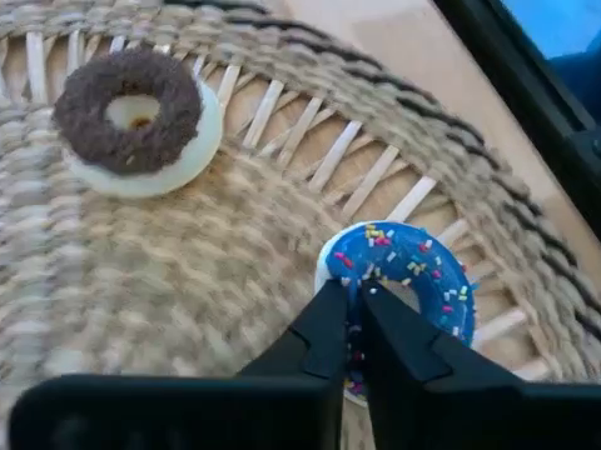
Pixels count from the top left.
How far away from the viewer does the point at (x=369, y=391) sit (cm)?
8.1

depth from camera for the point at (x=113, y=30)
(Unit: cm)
16.0

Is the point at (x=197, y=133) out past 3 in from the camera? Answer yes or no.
Yes

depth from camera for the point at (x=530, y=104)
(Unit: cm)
16.6

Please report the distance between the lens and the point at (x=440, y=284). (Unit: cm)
10.6

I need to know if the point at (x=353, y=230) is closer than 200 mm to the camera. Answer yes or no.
Yes

